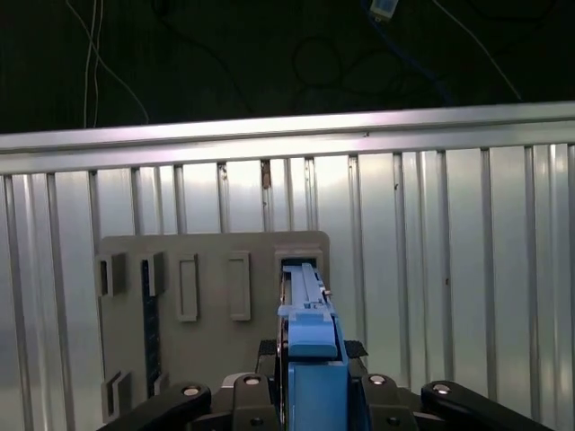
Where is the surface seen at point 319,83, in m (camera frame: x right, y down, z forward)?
(0.109, -0.434, 1.138)

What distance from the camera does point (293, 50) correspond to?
113.0cm

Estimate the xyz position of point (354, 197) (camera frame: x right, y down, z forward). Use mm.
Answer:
(63, -20, 327)

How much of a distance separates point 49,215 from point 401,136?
13.07 inches

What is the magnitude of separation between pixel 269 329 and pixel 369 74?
1033 millimetres

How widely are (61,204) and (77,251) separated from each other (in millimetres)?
47

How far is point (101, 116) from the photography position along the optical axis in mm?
1158

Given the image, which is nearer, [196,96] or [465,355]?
[465,355]

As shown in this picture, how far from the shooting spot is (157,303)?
12.62 inches

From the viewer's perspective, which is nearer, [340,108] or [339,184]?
[339,184]

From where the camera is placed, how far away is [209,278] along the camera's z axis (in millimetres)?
319

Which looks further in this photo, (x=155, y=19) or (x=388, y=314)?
(x=155, y=19)

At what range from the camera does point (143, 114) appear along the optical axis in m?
1.15

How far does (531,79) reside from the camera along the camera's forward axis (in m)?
1.14

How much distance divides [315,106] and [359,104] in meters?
0.14

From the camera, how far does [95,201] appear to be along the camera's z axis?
0.33 meters

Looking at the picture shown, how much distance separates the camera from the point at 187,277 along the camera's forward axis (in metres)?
0.31
